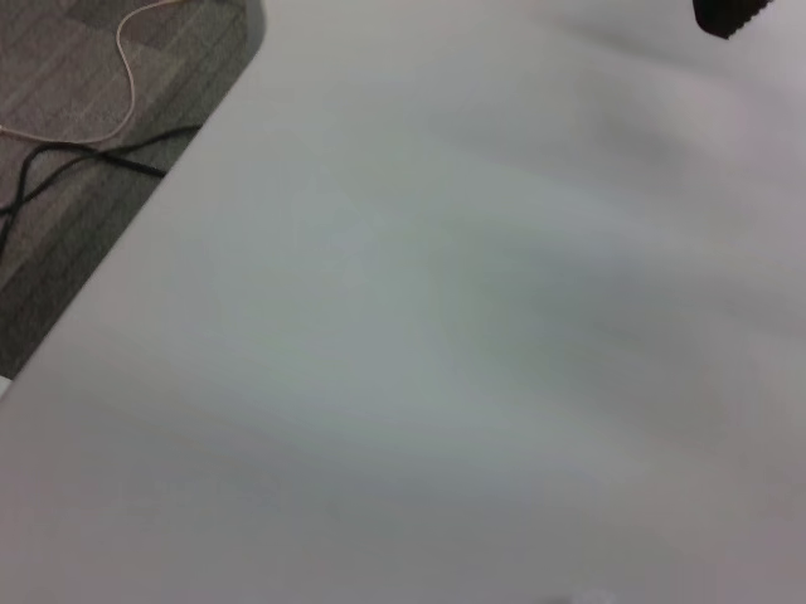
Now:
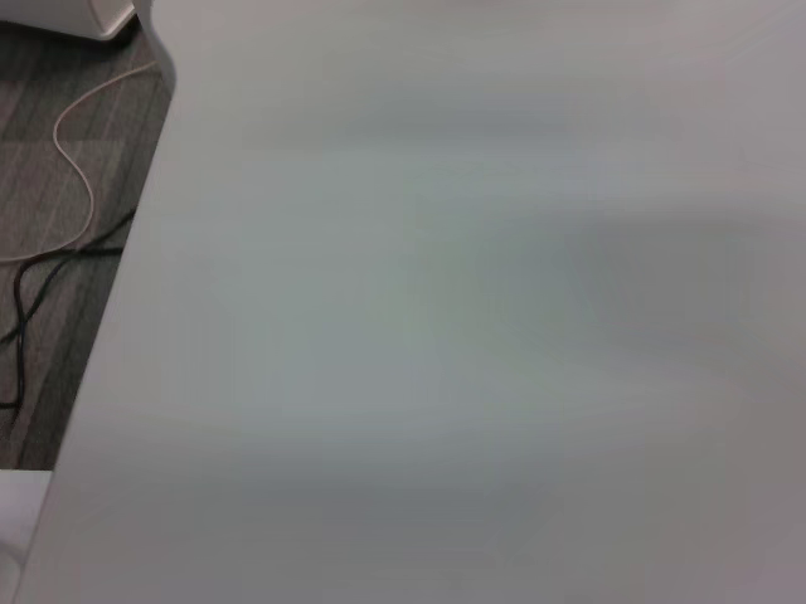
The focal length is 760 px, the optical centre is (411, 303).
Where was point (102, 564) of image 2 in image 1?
out of view
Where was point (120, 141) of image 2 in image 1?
[180, 59]
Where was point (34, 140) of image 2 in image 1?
[97, 27]
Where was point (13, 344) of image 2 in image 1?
[1, 221]
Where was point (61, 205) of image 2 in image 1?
[99, 101]
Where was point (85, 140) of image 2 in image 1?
[146, 45]
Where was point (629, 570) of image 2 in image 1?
out of view
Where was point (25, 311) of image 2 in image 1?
[26, 193]
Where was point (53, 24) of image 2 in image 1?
out of view
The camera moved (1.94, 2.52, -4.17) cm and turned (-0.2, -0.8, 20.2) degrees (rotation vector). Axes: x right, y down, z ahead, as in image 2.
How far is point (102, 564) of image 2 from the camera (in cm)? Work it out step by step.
In image 1: out of view, so can't triangulate
Estimated depth ≈ 22.4 cm
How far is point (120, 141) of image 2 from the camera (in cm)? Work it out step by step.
In image 1: (180, 59)
Lens distortion: small
Without the rotation = (180, 59) rotated by (0.2, 0.8, -20.2) degrees = (121, 150)
Disparity in y = 150 - 141 = 9 px, too small to triangulate
Estimated depth ≈ 138.6 cm
